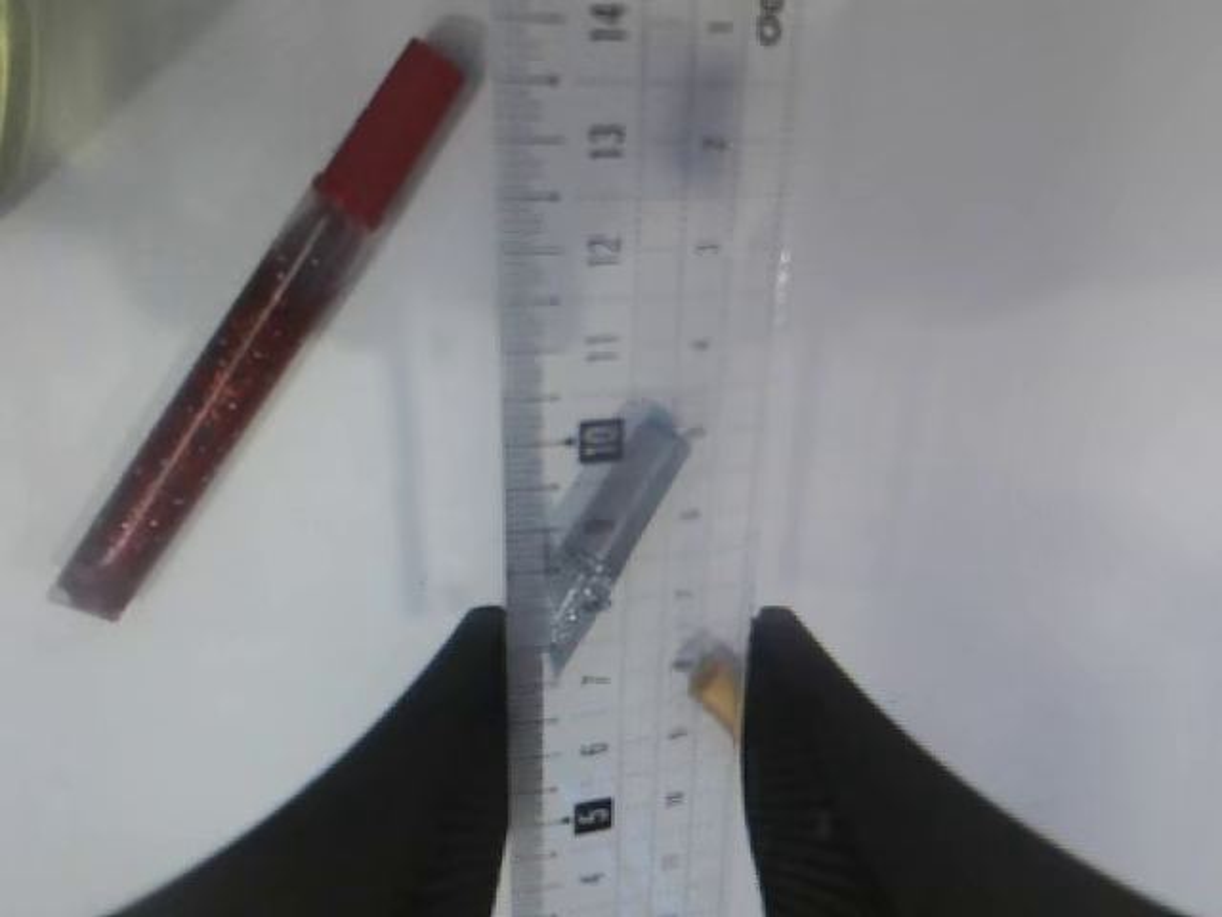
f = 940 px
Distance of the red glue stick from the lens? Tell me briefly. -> I'd say 17 cm.
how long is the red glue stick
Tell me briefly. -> 13 cm.
